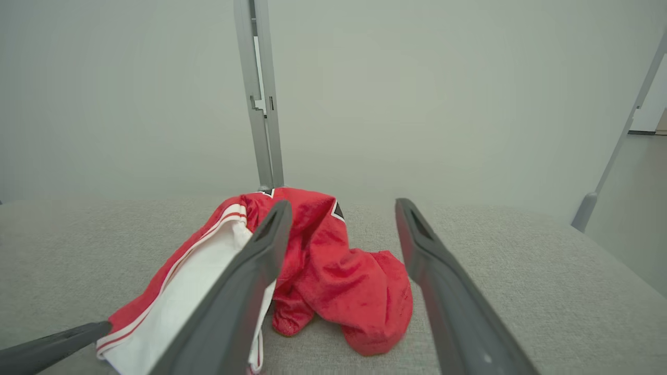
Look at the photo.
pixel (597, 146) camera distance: 683mm
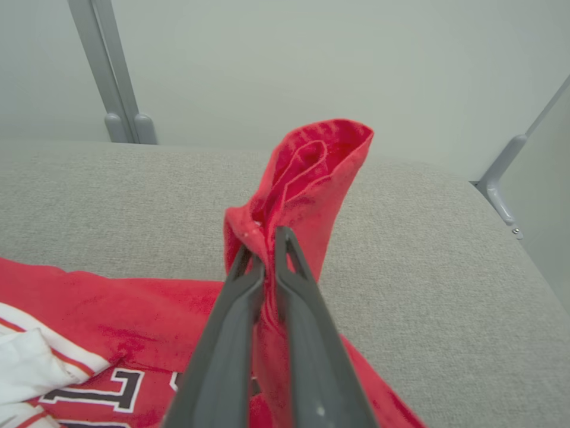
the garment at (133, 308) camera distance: 195mm
